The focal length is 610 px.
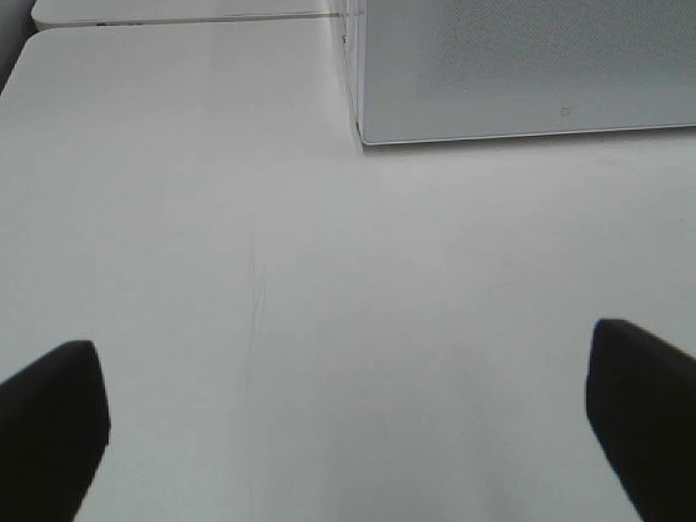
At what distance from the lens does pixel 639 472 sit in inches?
4.23

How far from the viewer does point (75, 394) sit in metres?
0.110

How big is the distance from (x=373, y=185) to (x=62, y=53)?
387 mm

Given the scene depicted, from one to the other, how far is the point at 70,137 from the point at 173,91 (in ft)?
0.344

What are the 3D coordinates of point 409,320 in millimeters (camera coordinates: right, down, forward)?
(42, 41, 423)

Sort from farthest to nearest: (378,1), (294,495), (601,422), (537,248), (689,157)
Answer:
(689,157) → (537,248) → (378,1) → (294,495) → (601,422)

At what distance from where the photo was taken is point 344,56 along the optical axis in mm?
627

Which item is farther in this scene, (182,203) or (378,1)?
(182,203)

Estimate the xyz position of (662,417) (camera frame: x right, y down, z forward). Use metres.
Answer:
(0.050, 0.025, 0.099)

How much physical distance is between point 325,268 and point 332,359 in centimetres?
7.6

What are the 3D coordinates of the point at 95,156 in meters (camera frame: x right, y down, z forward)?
(-0.223, -0.093, 0.539)

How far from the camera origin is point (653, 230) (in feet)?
1.534

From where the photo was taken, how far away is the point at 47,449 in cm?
10.1

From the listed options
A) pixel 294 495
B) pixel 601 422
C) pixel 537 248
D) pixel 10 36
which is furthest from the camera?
pixel 10 36

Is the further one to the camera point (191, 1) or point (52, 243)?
point (191, 1)

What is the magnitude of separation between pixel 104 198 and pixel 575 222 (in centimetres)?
38.1

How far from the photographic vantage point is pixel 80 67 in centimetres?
62.6

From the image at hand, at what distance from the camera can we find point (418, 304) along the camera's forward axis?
431mm

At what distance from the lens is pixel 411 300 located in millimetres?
433

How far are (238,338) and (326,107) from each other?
0.258 metres

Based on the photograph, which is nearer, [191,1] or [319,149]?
[319,149]

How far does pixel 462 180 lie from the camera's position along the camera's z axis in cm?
50.6

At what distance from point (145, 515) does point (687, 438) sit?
324mm
